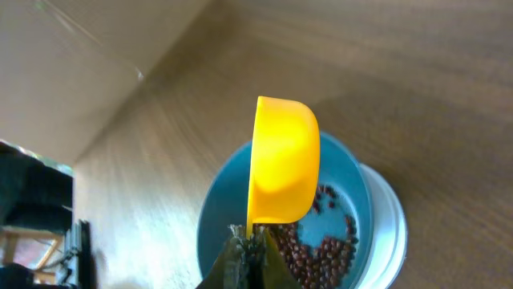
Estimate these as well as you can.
Along whichever side is longest, how long is the rounded yellow plastic scoop at x=285, y=149? In centimetres, please. No need to be exact. Tell me briefly. Answer: around 5 cm
How much distance separates the camera from the bowl at x=225, y=205? In centimetres, please. No need to be exact. Tell me briefly. Answer: 28 cm.
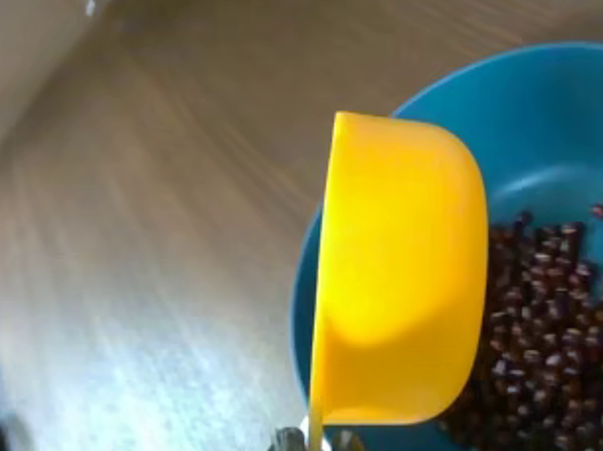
Along whichever side is longest, how long is the yellow scoop at x=400, y=295? In centimetres, please. No need to be exact. Tell me briefly. Answer: around 5 cm
How much distance separates the camera from the yellow scoop at x=400, y=295? In centimetres, please. No need to be exact. Tell me briefly. Answer: 10 cm.
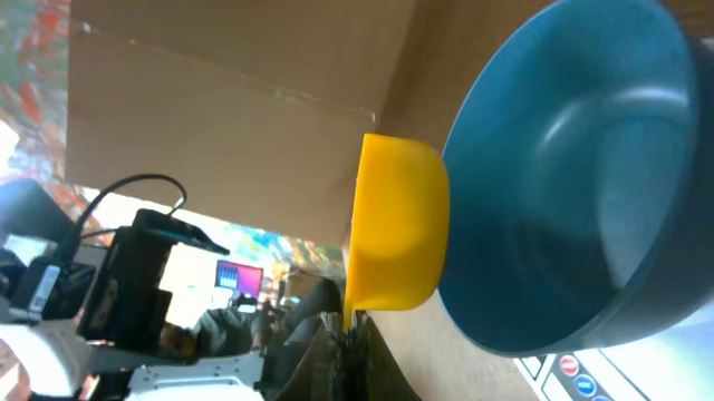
How much distance separates the camera from the rounded yellow plastic scoop at x=399, y=215? In centimetres, please. No need to be exact. Tell me briefly. Answer: 10 cm.
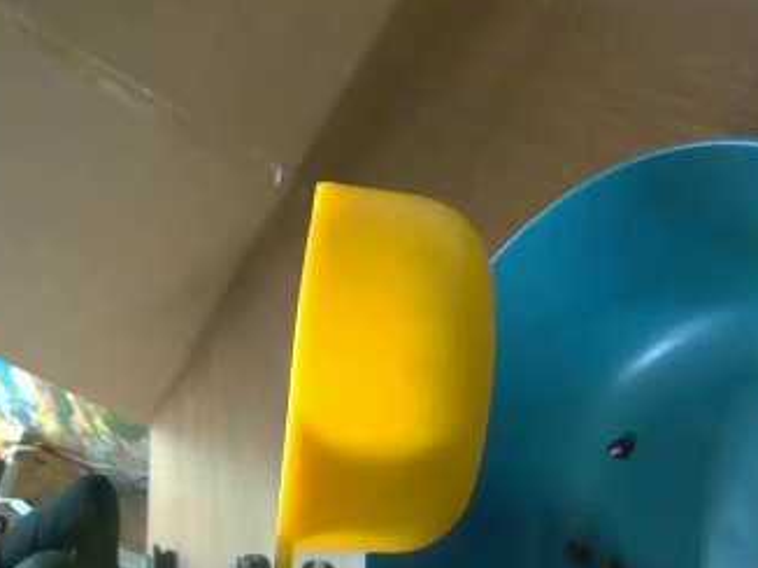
How much distance separates the camera from the rounded yellow plastic scoop at x=391, y=348? In centimetres, please. No need to be exact. Tell me briefly. Answer: 10 cm.
